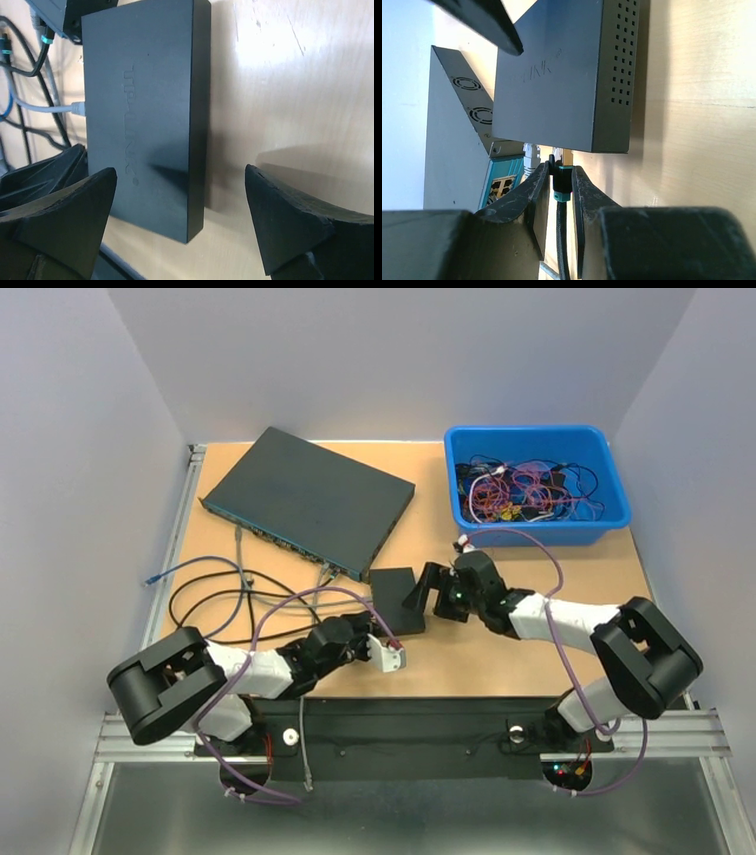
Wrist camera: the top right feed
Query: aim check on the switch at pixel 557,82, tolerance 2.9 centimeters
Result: No
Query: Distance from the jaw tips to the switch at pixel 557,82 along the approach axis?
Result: It's 2.6 centimeters.
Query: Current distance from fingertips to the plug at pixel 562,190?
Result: approx 2.5 centimeters
